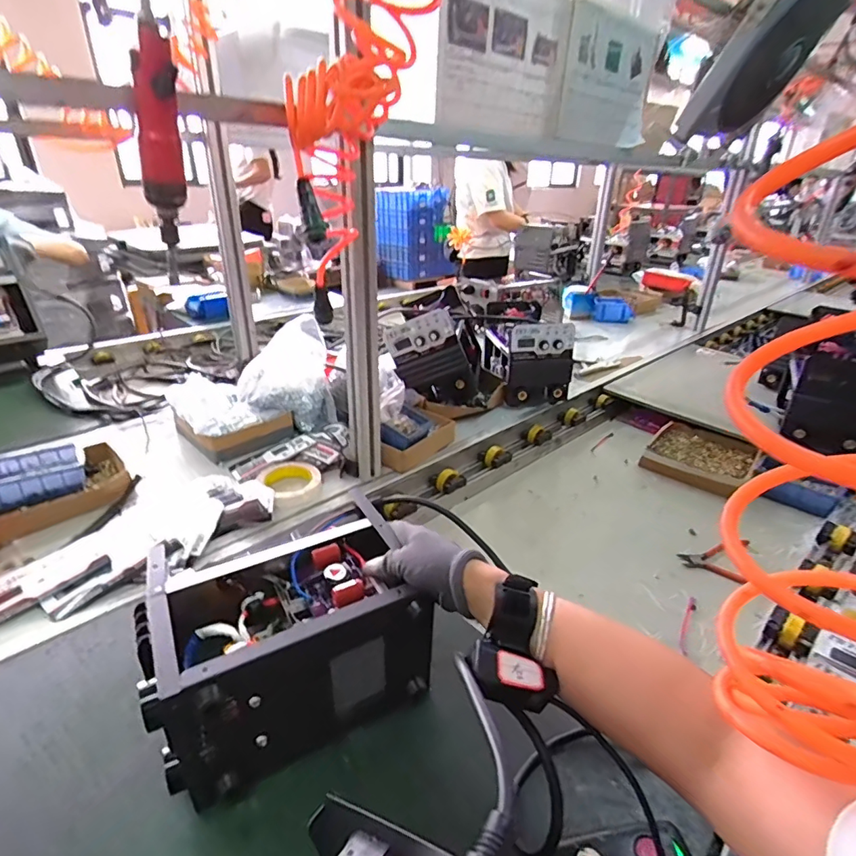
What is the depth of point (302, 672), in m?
0.417
